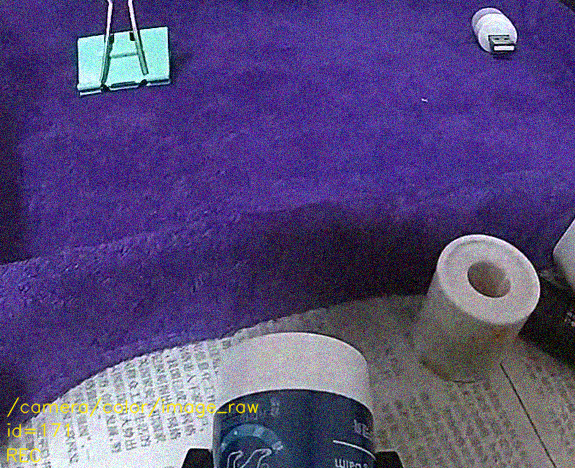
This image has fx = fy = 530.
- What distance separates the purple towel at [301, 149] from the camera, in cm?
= 19.7
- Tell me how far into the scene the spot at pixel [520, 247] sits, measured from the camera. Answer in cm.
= 15.4
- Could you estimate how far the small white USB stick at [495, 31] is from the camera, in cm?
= 26.4
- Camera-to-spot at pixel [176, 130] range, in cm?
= 20.2
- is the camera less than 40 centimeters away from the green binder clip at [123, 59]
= Yes
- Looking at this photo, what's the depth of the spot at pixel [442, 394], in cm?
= 13.7
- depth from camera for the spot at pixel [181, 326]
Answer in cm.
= 13.5
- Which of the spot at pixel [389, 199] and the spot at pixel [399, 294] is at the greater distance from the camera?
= spot at pixel [399, 294]
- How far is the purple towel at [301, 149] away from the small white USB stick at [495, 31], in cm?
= 15.5
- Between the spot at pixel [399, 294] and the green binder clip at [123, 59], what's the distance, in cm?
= 15.7
